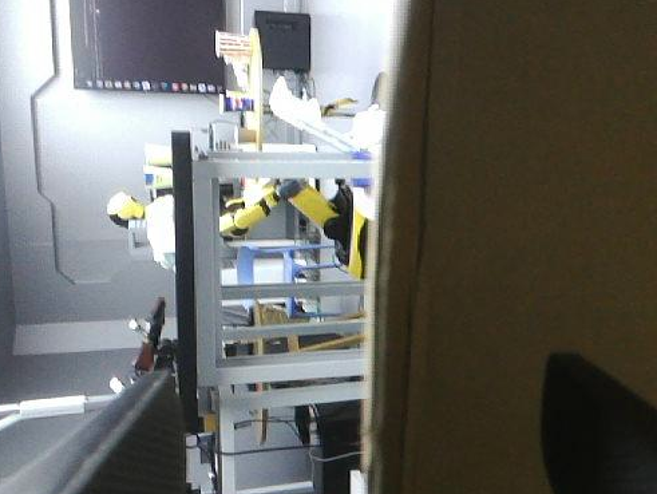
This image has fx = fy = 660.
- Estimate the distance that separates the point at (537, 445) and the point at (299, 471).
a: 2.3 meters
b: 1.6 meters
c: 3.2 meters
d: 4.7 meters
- c
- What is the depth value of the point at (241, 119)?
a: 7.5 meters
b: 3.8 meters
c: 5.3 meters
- b
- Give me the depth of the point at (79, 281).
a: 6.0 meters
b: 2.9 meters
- a
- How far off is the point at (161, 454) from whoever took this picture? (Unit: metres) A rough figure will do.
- 0.1 meters
